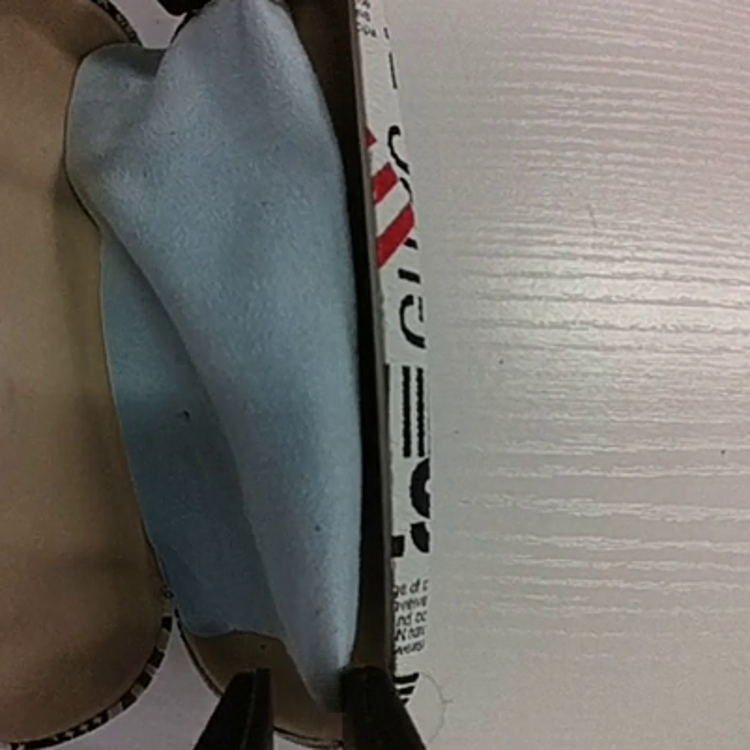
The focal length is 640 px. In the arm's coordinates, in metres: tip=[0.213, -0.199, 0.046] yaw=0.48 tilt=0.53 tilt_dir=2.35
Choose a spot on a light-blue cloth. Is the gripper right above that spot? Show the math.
Light-blue cloth: pixel (230, 328)
Going straight down, the gripper lands at: (304, 701)
Gap right in the picture ≈ -0.014 m
Gap up in the picture ≈ 0.060 m
Picture right, in the arm's axes = (cos(yaw), sin(yaw)) = (cos(0.48), sin(0.48)) = (0.887, 0.462)
Picture up, in the arm's axes = (-sin(yaw), cos(yaw)) = (-0.462, 0.887)
Move = gap right × picture right + gap up × picture up = -0.014 × (0.887, 0.462) + 0.060 × (-0.462, 0.887) = (-0.040, 0.047) m
Goal = tip + move = (0.213, -0.199) + (-0.040, 0.047) = (0.173, -0.152) m
Distance to move = √((-0.040)² + 0.047²) = 0.062 m
Lined up (within 0.02 m)? 0.062 ≥ 0.02, so no
